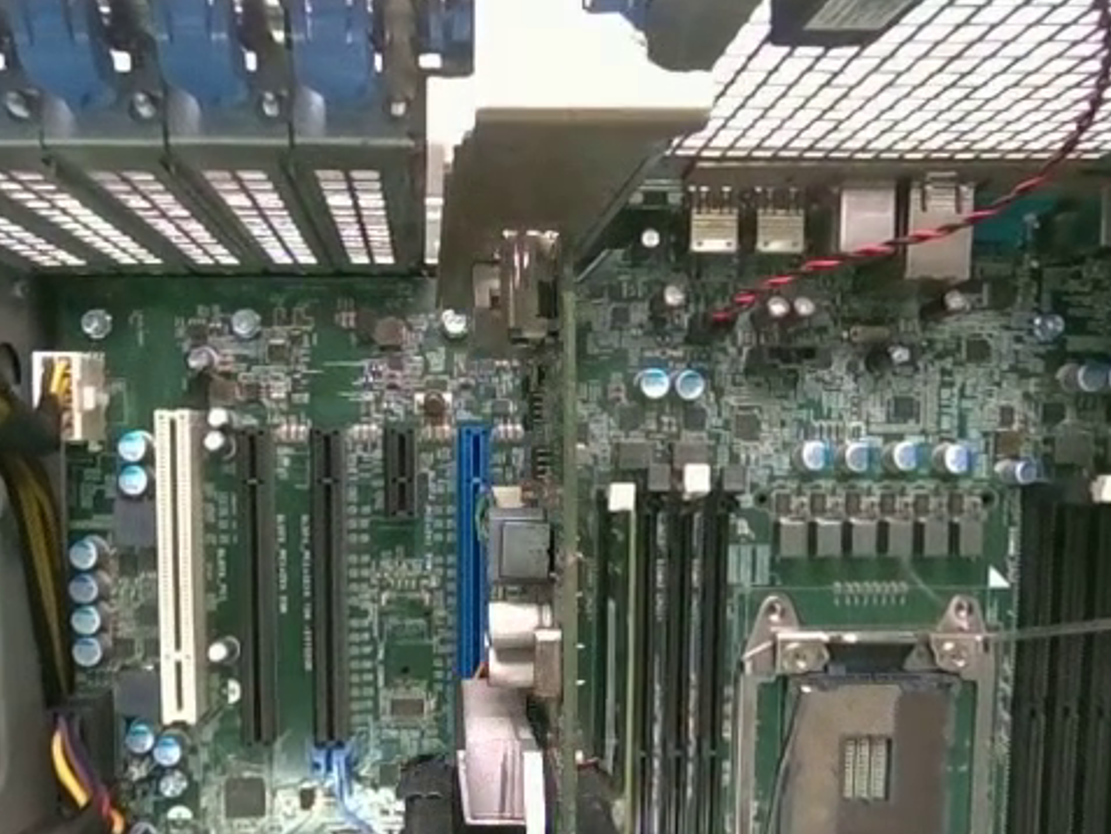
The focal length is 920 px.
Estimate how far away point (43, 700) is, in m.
0.256
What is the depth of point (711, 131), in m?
0.199
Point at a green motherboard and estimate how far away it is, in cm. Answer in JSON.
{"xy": [380, 418], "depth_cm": 25.9}
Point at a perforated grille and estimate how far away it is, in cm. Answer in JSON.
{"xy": [918, 73], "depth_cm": 16.9}
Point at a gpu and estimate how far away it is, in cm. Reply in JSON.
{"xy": [499, 825], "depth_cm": 11.8}
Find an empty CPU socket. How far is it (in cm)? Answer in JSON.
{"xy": [862, 760], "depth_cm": 26.9}
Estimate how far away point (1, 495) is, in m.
0.217
